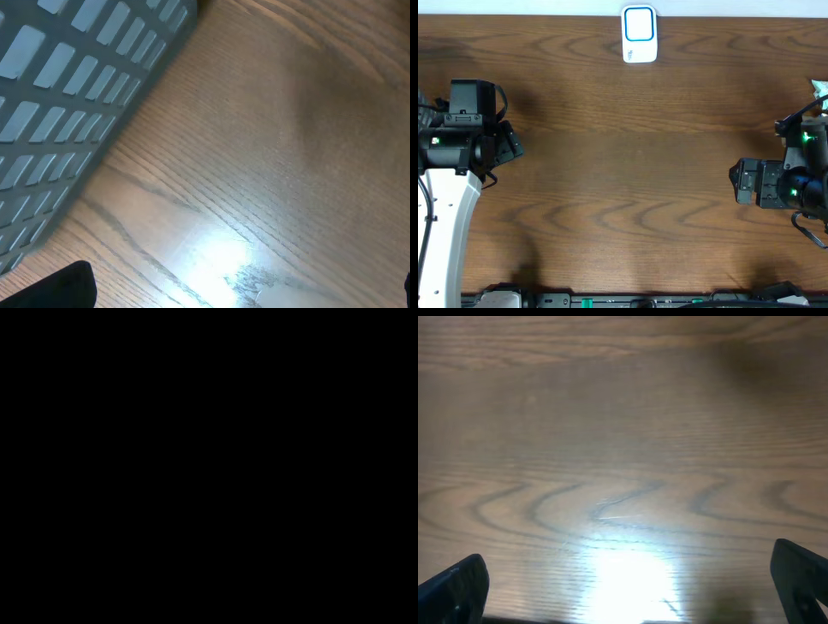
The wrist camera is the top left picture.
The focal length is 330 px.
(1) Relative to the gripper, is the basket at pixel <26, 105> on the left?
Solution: yes
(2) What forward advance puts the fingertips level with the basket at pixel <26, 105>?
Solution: ~9.7 centimetres
